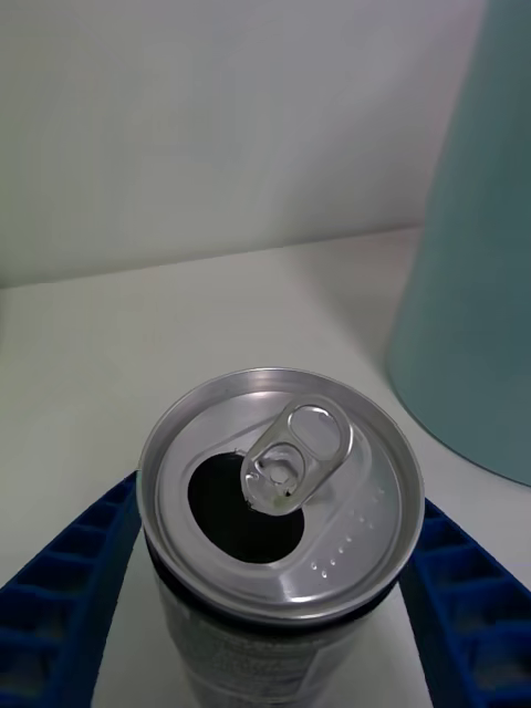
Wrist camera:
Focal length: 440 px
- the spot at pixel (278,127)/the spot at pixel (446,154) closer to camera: spot at pixel (446,154)
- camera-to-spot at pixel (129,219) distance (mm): 304
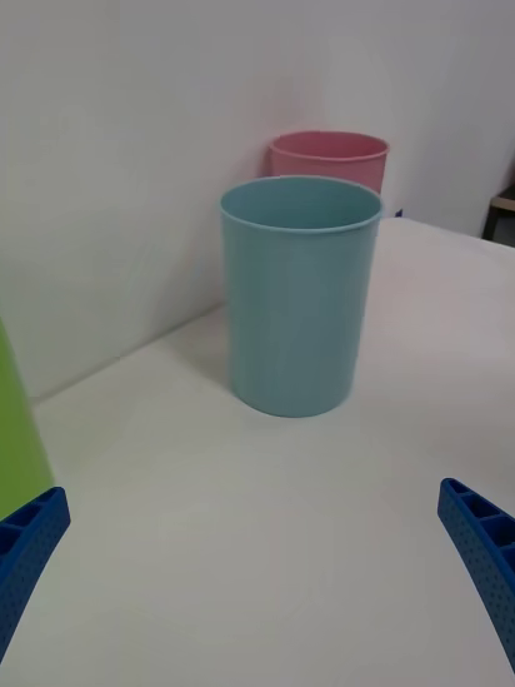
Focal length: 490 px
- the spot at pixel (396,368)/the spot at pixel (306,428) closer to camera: spot at pixel (306,428)
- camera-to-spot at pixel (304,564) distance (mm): 397
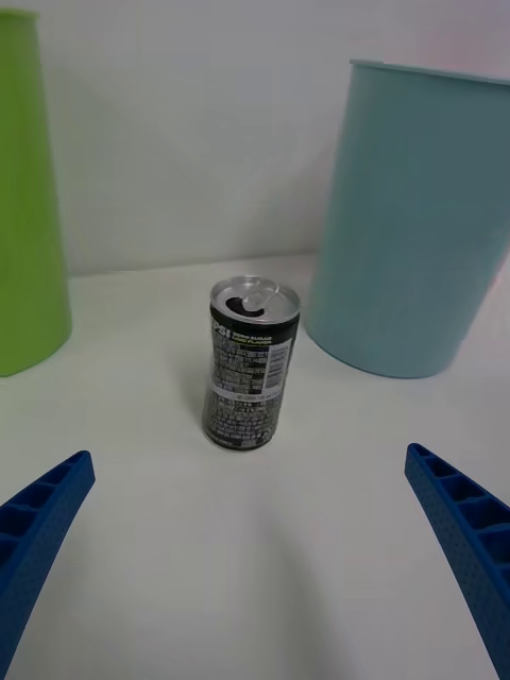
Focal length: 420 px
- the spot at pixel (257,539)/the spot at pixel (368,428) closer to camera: spot at pixel (257,539)
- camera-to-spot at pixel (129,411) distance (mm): 295
